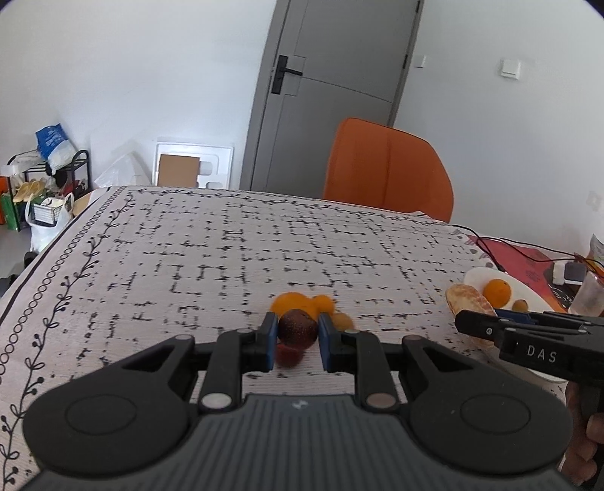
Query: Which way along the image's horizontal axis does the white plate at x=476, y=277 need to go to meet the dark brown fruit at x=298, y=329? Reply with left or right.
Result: Left
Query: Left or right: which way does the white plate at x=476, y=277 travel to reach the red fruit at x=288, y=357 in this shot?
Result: Left
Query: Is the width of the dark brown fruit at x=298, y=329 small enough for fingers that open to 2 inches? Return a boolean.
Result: True
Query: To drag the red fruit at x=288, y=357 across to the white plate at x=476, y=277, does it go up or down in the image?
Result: Up
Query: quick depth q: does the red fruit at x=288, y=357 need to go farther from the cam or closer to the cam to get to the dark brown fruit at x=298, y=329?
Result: Closer
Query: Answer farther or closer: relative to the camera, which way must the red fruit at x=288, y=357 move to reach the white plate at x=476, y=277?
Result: Farther
